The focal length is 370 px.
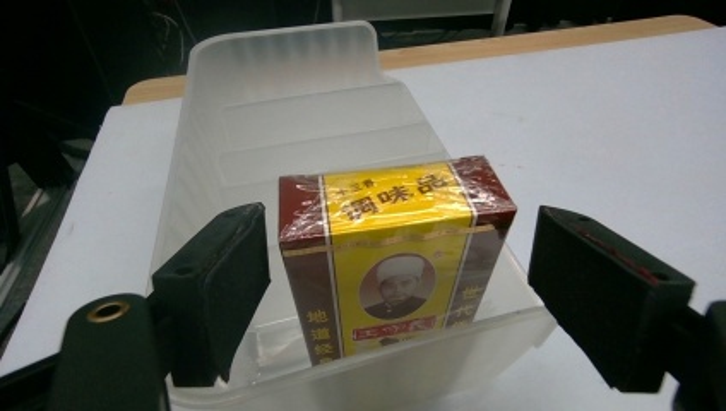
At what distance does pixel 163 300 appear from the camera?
6.6 centimetres

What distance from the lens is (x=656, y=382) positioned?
7.1 centimetres

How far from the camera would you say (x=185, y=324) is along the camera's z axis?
68mm

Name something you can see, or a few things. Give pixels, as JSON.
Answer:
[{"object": "yellow-and-maroon box", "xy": [396, 261]}]

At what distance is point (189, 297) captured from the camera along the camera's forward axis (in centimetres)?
6.6
